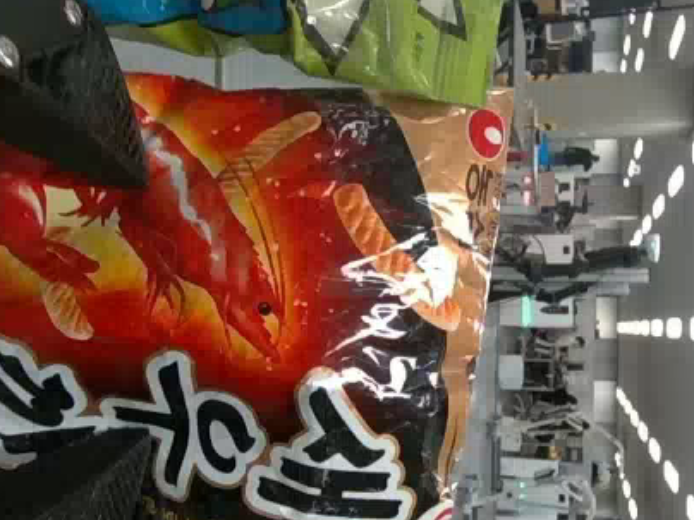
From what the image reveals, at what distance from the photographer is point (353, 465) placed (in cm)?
17.2

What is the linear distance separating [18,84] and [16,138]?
24mm

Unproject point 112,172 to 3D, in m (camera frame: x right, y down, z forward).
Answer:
(-0.055, -0.020, 0.165)

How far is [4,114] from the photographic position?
0.433 ft

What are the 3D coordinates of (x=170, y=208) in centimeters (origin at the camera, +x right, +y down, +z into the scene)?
(-4.4, -1.3, 17.5)

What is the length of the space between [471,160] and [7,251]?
0.122 meters

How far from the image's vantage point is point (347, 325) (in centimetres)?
17.4

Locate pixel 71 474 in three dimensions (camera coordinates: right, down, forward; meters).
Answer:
(-0.056, 0.044, 0.139)

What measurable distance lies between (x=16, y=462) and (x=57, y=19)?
11.2 cm

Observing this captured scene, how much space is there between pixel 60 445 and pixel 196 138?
0.285ft

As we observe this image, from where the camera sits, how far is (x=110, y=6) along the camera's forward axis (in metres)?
0.197

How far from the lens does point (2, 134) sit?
0.141m

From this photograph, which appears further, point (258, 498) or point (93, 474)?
point (258, 498)

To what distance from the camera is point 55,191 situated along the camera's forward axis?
17.8 cm

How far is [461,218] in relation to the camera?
180mm

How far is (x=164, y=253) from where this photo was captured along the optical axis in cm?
17.5

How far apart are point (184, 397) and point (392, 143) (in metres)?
0.085

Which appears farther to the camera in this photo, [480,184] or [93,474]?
[480,184]

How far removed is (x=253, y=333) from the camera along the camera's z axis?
0.173 m

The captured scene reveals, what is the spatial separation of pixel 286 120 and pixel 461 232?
5.4cm
